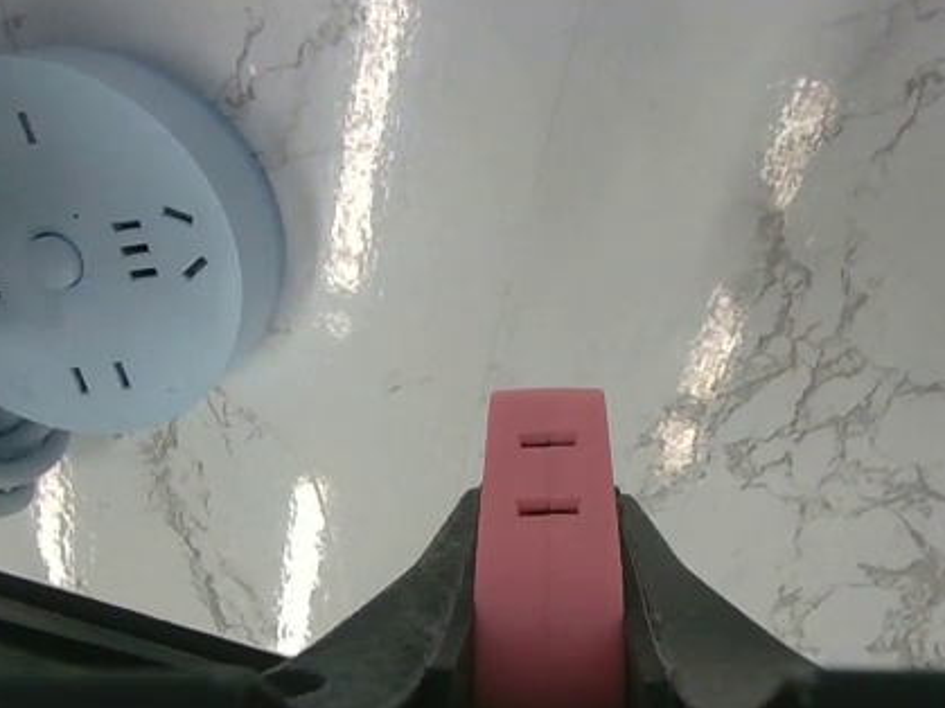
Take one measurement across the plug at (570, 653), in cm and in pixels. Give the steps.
Real size ≈ 1.4 cm
Edge pixels: (474, 653), (625, 653)
Apparent size = 625 − 474 = 151 px
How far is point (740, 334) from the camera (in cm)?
24.6
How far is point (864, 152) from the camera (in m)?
0.220
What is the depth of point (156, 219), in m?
0.219
